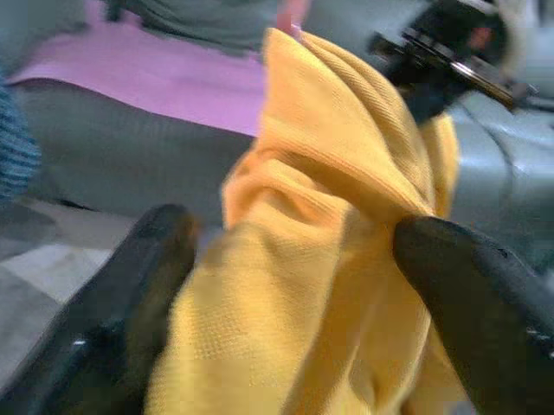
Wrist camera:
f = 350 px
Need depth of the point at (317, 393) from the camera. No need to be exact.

89 mm

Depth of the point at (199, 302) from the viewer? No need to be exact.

71 mm

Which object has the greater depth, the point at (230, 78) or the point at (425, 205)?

The point at (230, 78)

